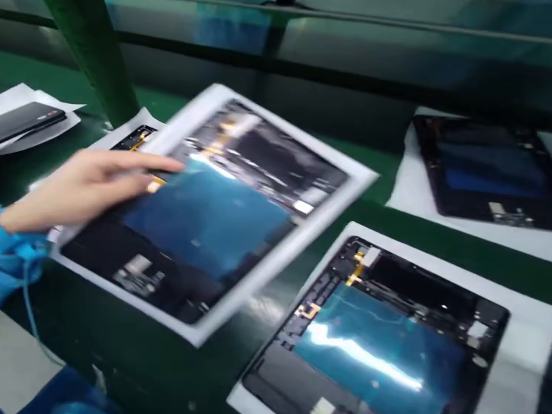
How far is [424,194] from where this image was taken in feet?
1.434

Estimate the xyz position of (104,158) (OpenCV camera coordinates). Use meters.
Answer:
(-0.119, -0.046, 0.147)

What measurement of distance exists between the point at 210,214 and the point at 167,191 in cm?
4.9

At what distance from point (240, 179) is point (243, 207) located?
3.4cm

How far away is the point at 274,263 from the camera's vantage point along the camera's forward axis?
256mm

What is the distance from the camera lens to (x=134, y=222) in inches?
7.77

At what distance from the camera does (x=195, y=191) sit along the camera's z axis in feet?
0.702

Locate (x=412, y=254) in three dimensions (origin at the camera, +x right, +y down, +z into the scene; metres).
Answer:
(0.142, 0.069, 0.375)

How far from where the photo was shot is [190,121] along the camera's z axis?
0.196 meters

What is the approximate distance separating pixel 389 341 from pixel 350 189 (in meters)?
0.201

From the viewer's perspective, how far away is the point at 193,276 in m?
0.225

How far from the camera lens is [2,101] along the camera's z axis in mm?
284

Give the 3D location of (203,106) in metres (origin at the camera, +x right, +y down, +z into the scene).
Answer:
(-0.058, -0.116, 0.200)

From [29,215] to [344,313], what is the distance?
1.087 ft

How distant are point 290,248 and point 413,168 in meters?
0.292

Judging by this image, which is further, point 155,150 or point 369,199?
point 369,199

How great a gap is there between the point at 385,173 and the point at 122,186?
1.311 feet

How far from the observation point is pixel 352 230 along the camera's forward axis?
36.9 cm

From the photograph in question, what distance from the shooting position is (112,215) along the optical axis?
18.8 centimetres
